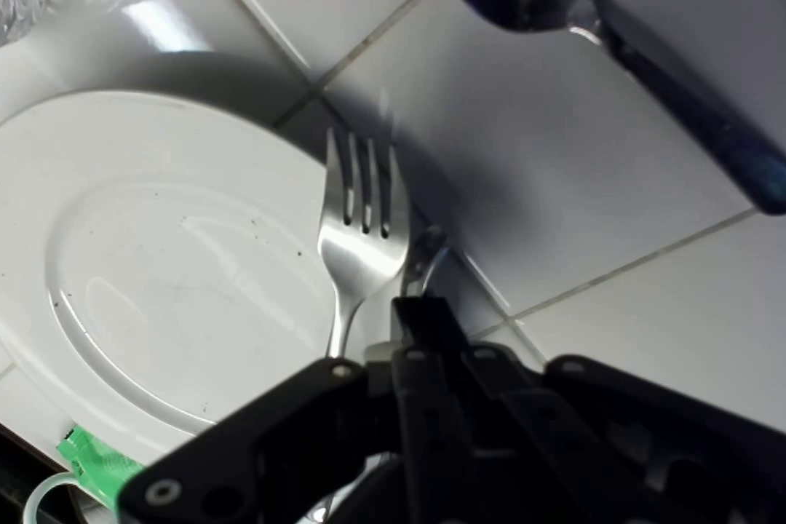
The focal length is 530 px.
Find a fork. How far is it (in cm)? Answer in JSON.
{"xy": [362, 244], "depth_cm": 16.2}
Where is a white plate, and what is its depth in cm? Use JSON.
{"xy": [139, 206], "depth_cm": 20.0}
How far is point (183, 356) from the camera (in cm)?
24.5
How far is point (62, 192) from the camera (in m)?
0.195
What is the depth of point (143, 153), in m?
0.174
